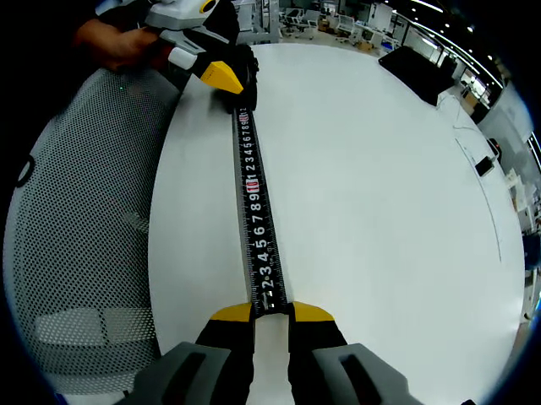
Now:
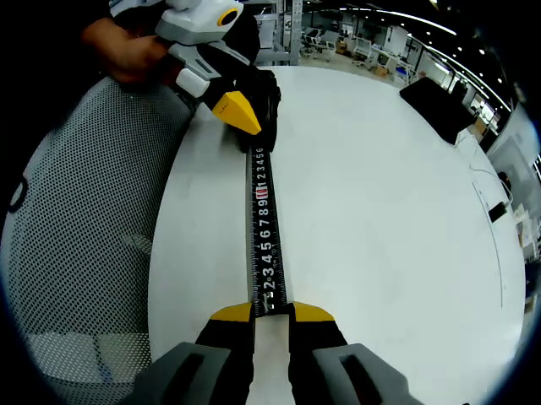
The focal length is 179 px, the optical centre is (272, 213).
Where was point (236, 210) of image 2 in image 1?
[225, 159]
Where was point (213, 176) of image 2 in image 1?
[203, 137]
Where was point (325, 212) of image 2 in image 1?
[305, 155]
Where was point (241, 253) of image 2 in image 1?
[231, 193]
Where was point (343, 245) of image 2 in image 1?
[325, 181]
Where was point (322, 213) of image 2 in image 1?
[303, 156]
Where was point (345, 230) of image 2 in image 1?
[325, 169]
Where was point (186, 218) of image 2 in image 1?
[180, 173]
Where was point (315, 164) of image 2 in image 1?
[295, 118]
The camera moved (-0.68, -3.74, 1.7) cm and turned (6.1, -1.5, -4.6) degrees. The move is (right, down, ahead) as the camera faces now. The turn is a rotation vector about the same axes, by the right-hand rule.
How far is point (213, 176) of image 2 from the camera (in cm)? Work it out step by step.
Same point in image 1: (203, 137)
Lens distortion: too large to triangulate
Depth ≈ 18.3 cm
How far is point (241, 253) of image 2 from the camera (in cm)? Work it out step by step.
Same point in image 1: (231, 193)
Lens distortion: small
Corrected for the turn = (231, 193) rotated by (-6.1, 1.5, 4.6) degrees = (237, 209)
Disparity in y = 209 − 253 = -44 px
Pixels from centre = 209 − 213 = -4 px
Depth = (focal length × move down − pixels from centre × move ahead) / disparity = (179 × (-3.74) − (-4) × 1.7) / (-44) = (-669.46 − (-6.8)) / (-44) = -662.66 / (-44) = 15.1 cm
